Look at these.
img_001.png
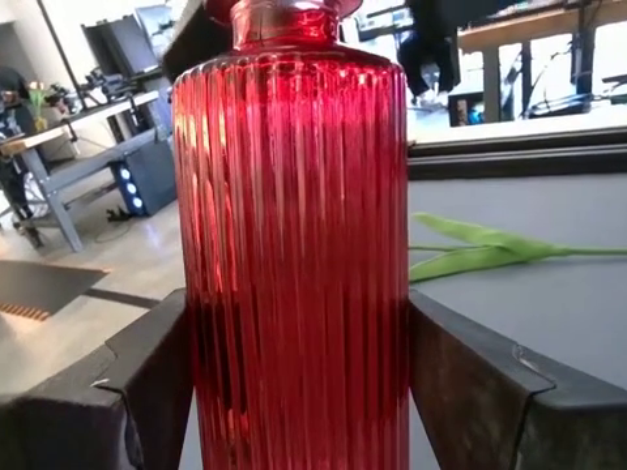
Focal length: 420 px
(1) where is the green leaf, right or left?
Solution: right
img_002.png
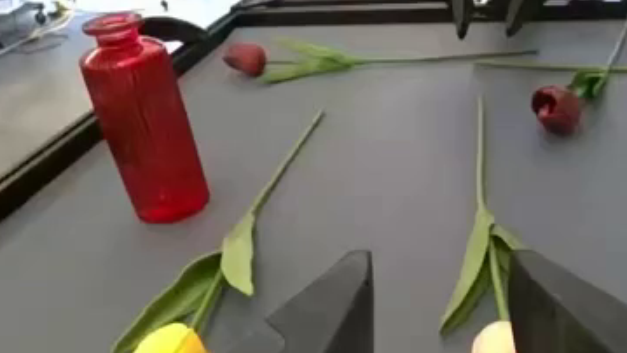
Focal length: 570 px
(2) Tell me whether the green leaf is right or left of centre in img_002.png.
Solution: left
